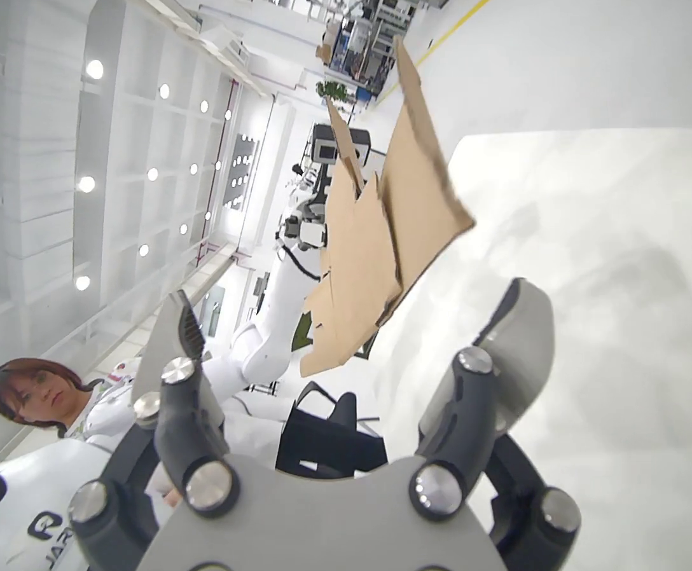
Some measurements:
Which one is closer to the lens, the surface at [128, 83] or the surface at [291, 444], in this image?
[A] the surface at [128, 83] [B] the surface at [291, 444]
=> B
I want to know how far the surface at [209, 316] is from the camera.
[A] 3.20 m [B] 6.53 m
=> B
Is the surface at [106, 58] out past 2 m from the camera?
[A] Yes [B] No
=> A
